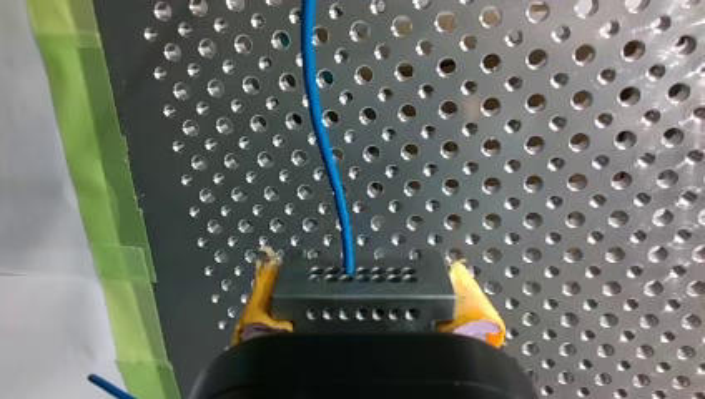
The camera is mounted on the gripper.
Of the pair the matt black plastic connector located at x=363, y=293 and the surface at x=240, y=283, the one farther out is the surface at x=240, y=283.
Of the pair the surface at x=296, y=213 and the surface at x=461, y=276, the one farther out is the surface at x=296, y=213.
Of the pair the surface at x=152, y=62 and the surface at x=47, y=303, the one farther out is the surface at x=47, y=303.
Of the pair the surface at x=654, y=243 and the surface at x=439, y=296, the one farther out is the surface at x=654, y=243.
